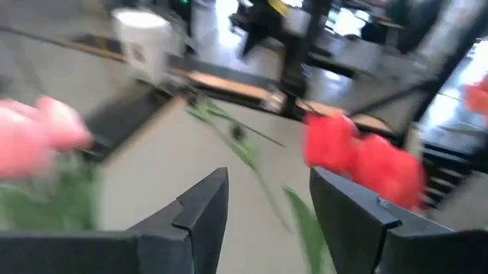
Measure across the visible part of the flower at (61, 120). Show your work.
True size ≈ 4.9 cm
Opposite edges: (50, 98), (75, 147)
Size in pixels = √((75 - 50)² + (147 - 98)²) = 55 px
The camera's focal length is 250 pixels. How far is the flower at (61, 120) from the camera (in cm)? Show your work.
Depth = focal length × true size / size in pixels = 250 × 4.9 / 55 = 22.3 cm
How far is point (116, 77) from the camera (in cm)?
258.5
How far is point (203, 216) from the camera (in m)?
0.067
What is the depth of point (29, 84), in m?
2.249
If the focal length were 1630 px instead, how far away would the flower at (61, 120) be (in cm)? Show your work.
Depth = focal length × true size / size in pixels = 1630 × 4.9 / 55 = 145.2 cm
